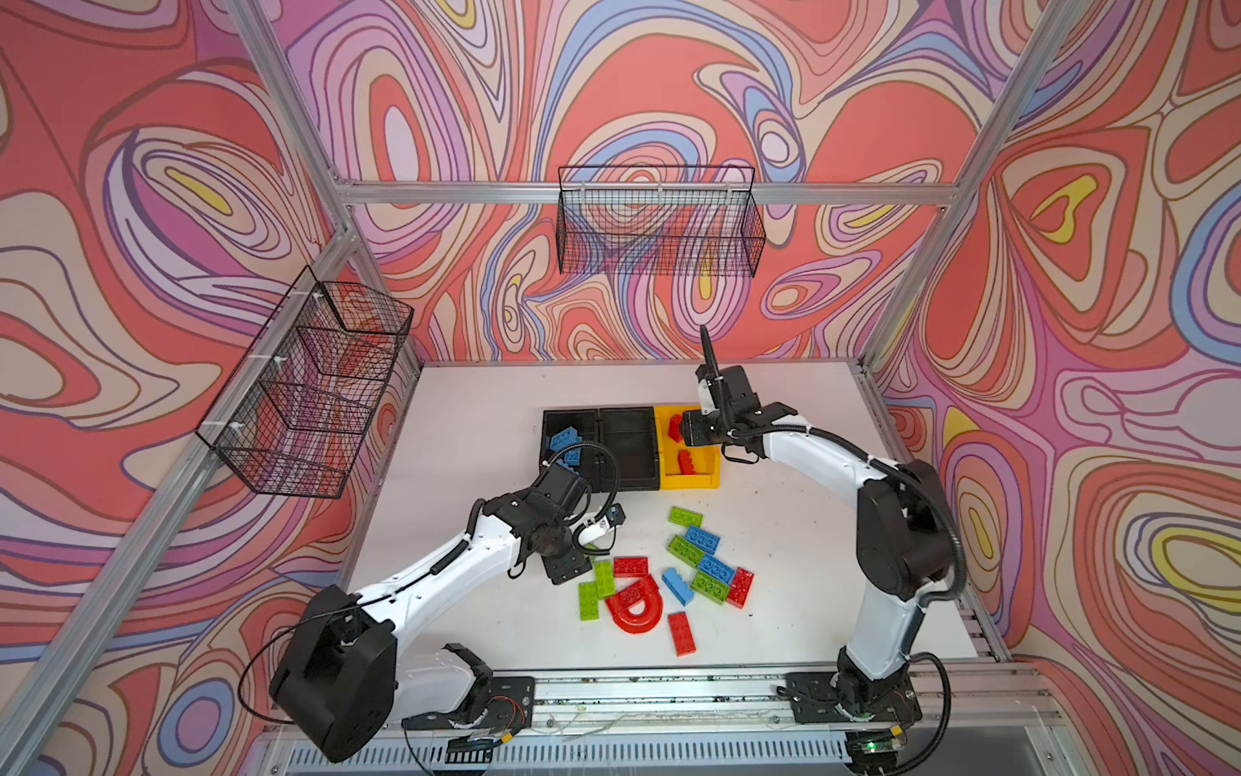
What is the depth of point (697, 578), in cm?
86.1
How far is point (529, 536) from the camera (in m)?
0.59
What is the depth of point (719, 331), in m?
1.22
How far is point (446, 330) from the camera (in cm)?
119.7
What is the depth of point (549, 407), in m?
1.09
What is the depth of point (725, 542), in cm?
92.5
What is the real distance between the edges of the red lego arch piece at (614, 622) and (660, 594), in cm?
9.3
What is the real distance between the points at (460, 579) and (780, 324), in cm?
98.7
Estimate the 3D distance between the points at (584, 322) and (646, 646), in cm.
74.4
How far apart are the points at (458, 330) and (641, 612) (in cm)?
80.3
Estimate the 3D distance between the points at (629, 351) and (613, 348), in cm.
4.5
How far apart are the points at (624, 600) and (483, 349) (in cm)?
74.2
